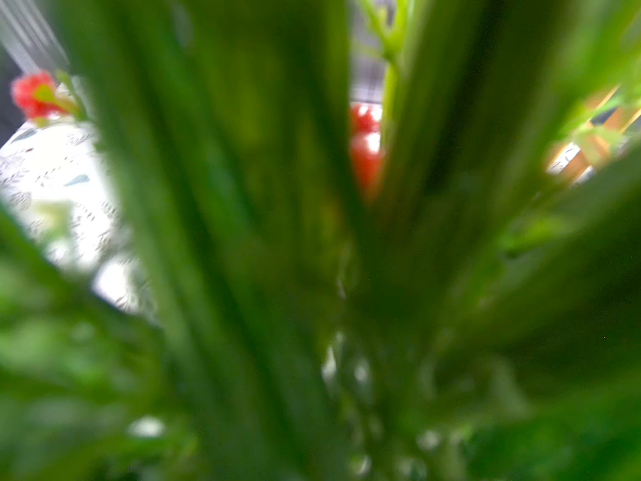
> The point at column 449, row 463 is how far from the camera, in cm?
6.2
> i need the depth for the point at column 181, row 475
Measure in cm.
6.9
> Please tell me the depth of the point at column 437, row 418 as seen from the camera. Measure in cm.
6.1
> So how far is the point at column 181, row 475 from the point at column 36, row 198, in cm?
44.4
